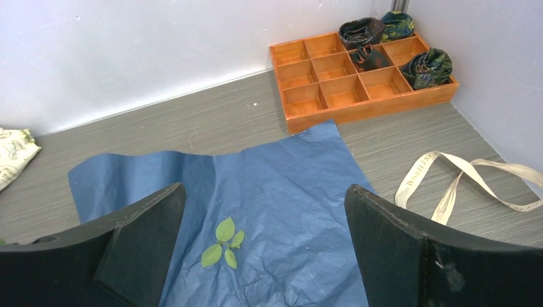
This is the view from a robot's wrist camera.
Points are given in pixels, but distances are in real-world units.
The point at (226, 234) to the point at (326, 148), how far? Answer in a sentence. The point at (326, 148) lies at a distance from the point at (226, 234) of about 253 mm.
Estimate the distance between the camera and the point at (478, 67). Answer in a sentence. The camera sees the point at (478, 67) at a depth of 509 mm.
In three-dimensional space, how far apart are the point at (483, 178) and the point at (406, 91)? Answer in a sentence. Between the point at (483, 178) and the point at (406, 91), the distance is 213 mm.
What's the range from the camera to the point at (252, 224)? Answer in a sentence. In this image, the depth of the point at (252, 224) is roughly 485 mm.
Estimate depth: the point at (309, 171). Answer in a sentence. The distance between the lens and the point at (309, 171) is 528 mm.
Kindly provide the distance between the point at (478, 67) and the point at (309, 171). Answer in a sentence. A straight line from the point at (478, 67) to the point at (309, 171) would be 367 mm long.
